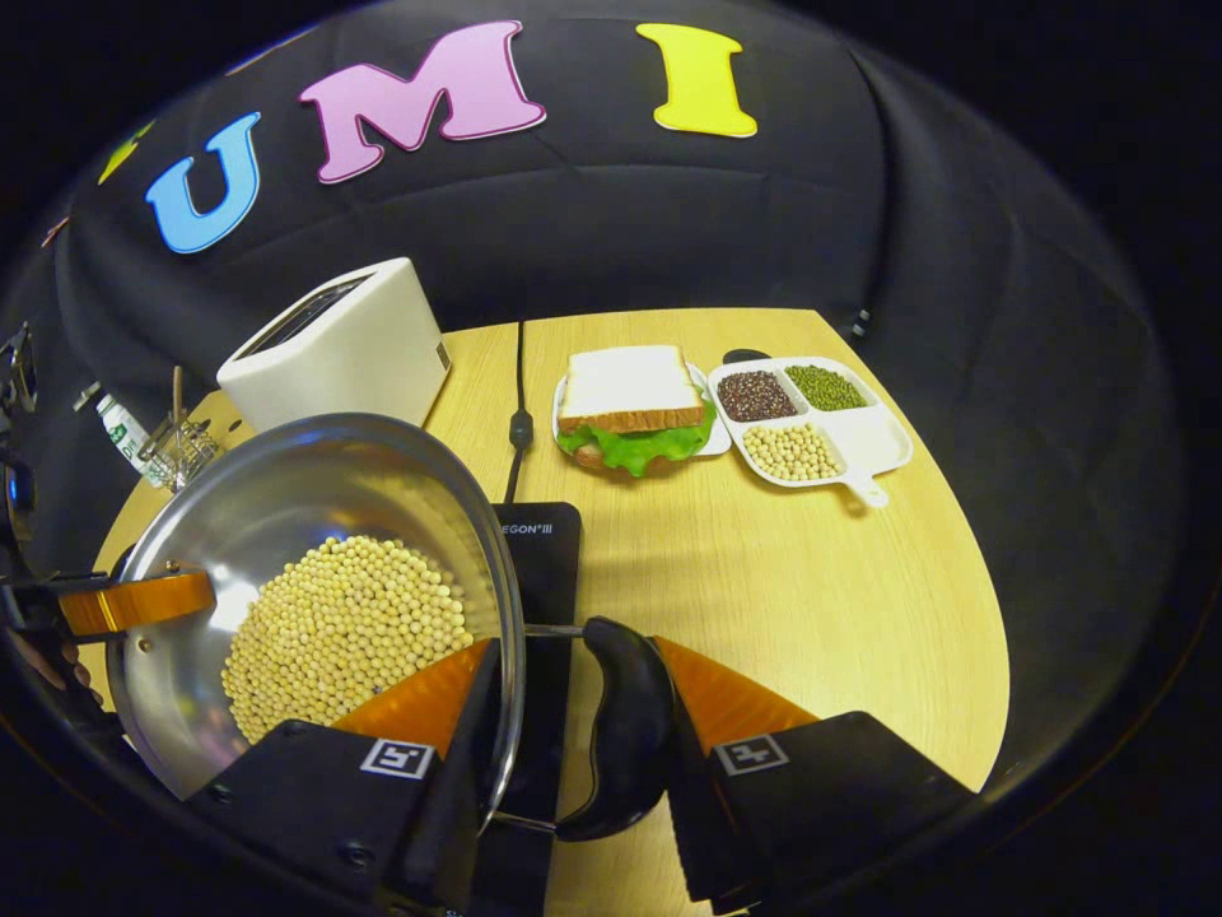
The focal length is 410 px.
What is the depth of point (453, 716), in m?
0.079
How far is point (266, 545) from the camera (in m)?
0.195
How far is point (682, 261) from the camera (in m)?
0.549
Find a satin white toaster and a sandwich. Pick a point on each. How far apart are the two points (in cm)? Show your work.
Satin white toaster: pixel (349, 354), depth ~ 25.8 cm
Sandwich: pixel (633, 415), depth ~ 26.4 cm
Difference across the image ~ 21.2 cm
Depth difference = 26.4 - 25.8 = 0.6 cm
Straight-line distance = sqrt(difference across the image**2 + depth difference**2) = sqrt(21.2**2 + 0.6**2) = 21.2 cm
